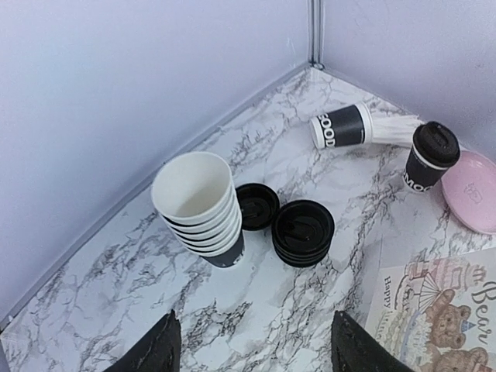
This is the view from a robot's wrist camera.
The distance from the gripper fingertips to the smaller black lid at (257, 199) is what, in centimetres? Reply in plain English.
The smaller black lid at (257, 199) sits 37.4 cm from the gripper's fingertips.
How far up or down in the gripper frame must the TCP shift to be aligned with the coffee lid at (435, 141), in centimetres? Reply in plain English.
In the eye-in-hand camera, the up/down gap between the gripper's aim and the coffee lid at (435, 141) is 1.7 cm up.
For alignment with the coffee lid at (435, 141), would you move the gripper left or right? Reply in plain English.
To center on the coffee lid at (435, 141), the arm must translate right.
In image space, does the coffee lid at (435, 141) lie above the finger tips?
Yep.
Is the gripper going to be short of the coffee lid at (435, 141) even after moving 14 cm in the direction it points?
Yep
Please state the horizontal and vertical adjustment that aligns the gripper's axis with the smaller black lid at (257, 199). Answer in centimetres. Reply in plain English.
The sideways and vertical offset from the gripper's axis to the smaller black lid at (257, 199) is 0.7 cm right and 12.0 cm down.
